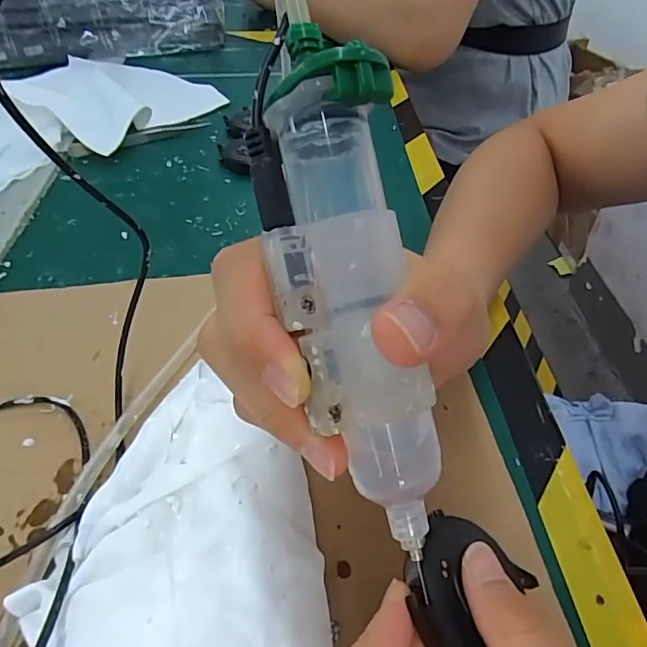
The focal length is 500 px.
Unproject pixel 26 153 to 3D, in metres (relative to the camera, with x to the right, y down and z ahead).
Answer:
(-0.232, -0.136, 0.401)

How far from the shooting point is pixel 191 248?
13.08 inches

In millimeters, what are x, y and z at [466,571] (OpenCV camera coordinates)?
(42, 71, 147)

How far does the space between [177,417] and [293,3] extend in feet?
0.55

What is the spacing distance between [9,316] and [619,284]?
1.19m

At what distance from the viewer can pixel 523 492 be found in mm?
210

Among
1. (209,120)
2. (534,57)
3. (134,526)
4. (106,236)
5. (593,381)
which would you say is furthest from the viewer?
(593,381)

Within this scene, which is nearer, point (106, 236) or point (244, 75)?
point (106, 236)

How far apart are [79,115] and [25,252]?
156 millimetres

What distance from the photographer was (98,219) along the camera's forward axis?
355 millimetres

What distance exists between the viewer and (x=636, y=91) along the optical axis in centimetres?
27.4

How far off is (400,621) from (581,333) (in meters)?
1.28

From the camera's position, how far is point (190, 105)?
1.678 ft

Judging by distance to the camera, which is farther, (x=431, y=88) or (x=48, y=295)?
(x=431, y=88)

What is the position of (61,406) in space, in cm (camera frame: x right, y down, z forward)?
(-11.9, 3.7, 24.1)

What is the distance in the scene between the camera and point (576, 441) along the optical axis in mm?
415

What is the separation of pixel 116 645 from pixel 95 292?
0.638 ft

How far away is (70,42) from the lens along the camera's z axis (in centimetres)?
55.6

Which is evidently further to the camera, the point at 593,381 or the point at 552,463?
the point at 593,381

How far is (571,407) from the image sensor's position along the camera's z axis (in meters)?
0.46

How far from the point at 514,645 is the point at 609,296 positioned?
1.21 m

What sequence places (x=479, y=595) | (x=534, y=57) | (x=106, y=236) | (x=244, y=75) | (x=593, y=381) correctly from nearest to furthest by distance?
(x=479, y=595), (x=106, y=236), (x=244, y=75), (x=534, y=57), (x=593, y=381)

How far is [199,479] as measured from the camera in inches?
7.86
